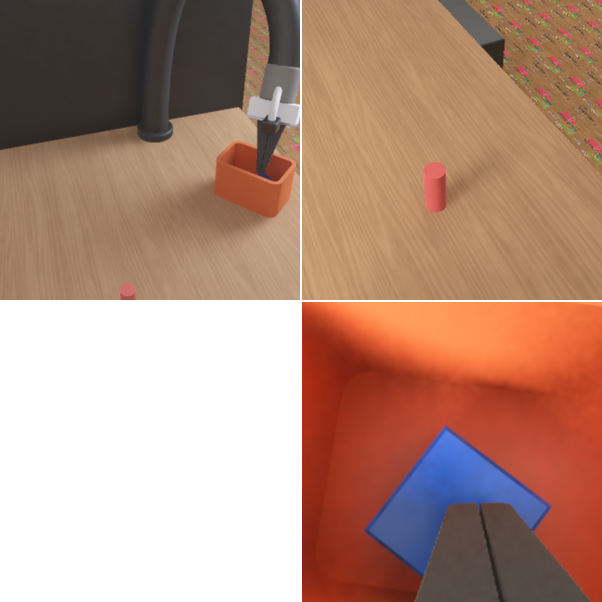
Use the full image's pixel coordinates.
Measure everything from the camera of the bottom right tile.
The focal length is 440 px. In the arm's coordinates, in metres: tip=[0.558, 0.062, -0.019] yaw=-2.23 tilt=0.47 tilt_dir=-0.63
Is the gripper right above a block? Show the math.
Block: pixel (441, 487)
Spot straight below the gripper: (473, 505)
Gap right in the image ~ -0.009 m
Gap up in the image ~ 0.005 m
Image right, in the arm's axes = (cos(yaw), sin(yaw)) = (cos(-2.23), sin(-2.23)) = (-0.612, -0.790)
Image up, in the arm's axes = (-sin(yaw), cos(yaw)) = (0.790, -0.612)
Move = gap right * image right + gap up * image up = -0.009 * (-0.612, -0.790) + 0.005 * (0.790, -0.612) = (0.009, 0.004) m
New position = tip + move = (0.558, 0.062) + (0.009, 0.004) = (0.567, 0.066) m
Length of the move = sqrt(0.009**2 + 0.004**2) = 0.010 m
Lined up (within 0.02 m)? 0.010 < 0.02, so yes
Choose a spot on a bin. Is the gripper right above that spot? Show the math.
Bin: pixel (406, 360)
Spot straight below the gripper: (473, 505)
Gap right in the image ~ -0.019 m
Gap up in the image ~ 0.046 m
Image right, in the arm's axes = (cos(yaw), sin(yaw)) = (cos(-2.23), sin(-2.23)) = (-0.612, -0.790)
Image up, in the arm's axes = (-sin(yaw), cos(yaw)) = (0.790, -0.612)
Move = gap right * image right + gap up * image up = -0.019 * (-0.612, -0.790) + 0.046 * (0.790, -0.612) = (0.048, -0.013) m
New position = tip + move = (0.558, 0.062) + (0.048, -0.013) = (0.606, 0.049) m
Length of the move = sqrt(0.048**2 + (-0.013)**2) = 0.050 m
Lined up (within 0.02 m)? 0.050 >= 0.02, so no
